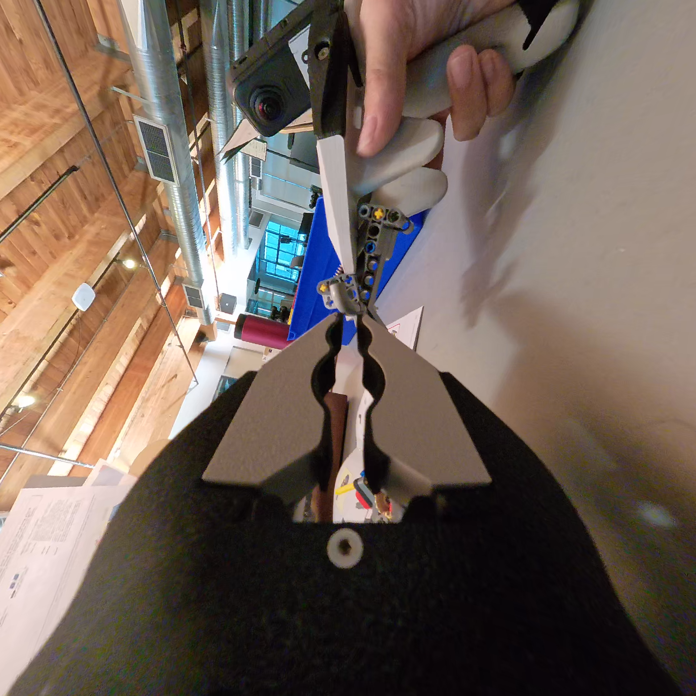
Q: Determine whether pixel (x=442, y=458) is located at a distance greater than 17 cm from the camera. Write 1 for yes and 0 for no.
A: 0
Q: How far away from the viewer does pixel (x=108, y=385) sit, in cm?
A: 475.4
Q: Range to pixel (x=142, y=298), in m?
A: 4.650
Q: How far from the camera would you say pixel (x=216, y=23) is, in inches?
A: 160.9
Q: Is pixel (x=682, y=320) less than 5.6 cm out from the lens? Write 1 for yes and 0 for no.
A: 0
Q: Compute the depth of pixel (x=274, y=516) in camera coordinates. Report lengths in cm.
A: 5.8
